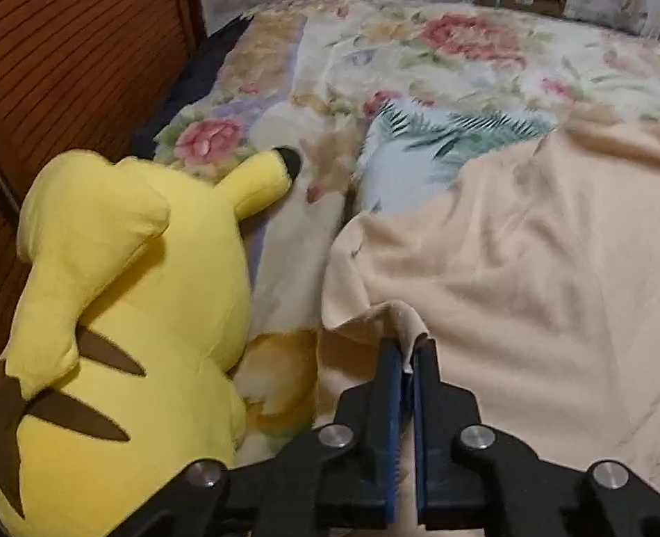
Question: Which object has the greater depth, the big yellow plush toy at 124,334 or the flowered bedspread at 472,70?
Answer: flowered bedspread

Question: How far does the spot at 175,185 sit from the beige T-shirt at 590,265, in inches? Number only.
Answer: 13.7

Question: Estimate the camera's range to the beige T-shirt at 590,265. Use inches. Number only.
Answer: 6.5

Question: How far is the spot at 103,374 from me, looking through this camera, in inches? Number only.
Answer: 10.7

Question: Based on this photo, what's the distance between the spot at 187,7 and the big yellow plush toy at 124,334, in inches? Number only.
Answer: 37.4

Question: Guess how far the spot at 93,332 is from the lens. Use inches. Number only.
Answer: 11.3

